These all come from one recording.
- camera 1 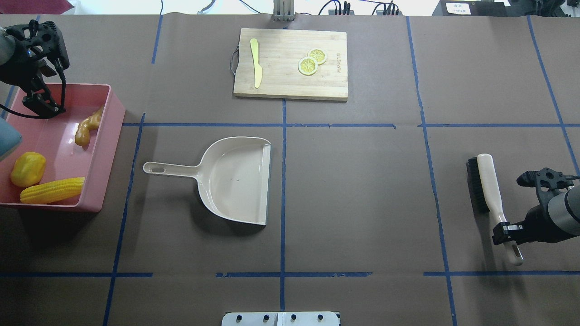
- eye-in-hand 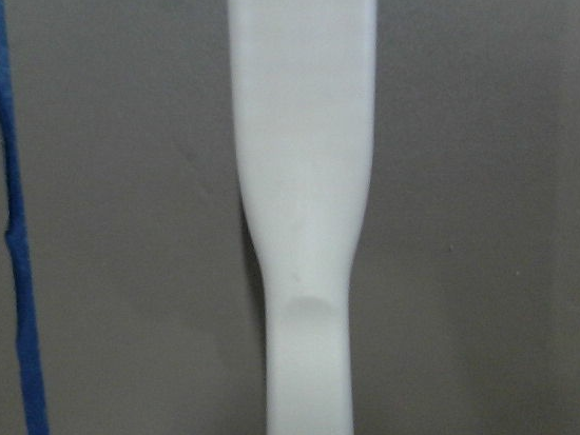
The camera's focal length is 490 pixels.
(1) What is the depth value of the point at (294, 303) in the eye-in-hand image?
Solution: 0.178 metres from the camera.
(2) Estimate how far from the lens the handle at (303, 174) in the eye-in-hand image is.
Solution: Estimated at 0.177 metres.
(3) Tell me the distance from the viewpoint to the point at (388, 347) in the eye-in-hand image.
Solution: Around 0.203 metres.
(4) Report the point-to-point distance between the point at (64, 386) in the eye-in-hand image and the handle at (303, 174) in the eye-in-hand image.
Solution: Roughly 0.139 metres.
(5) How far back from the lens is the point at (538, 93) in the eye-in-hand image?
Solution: Its depth is about 0.187 metres.
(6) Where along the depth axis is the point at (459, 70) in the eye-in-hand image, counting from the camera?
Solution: That's 0.186 metres.
